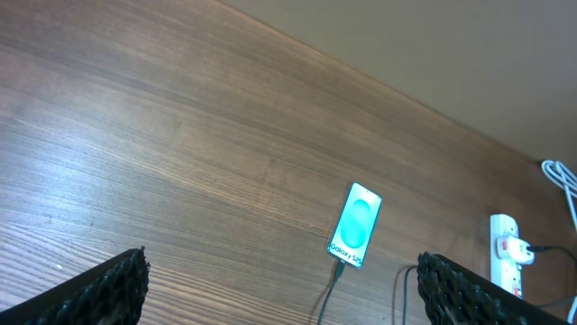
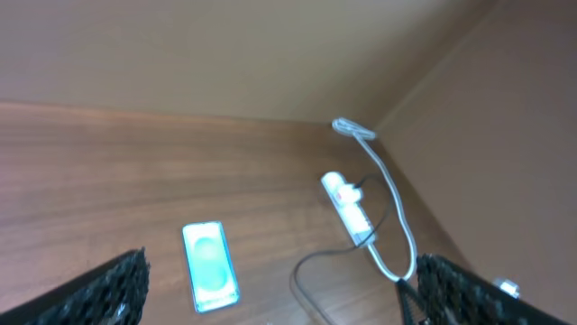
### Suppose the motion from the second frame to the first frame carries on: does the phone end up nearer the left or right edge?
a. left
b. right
b

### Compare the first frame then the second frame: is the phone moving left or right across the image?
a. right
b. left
b

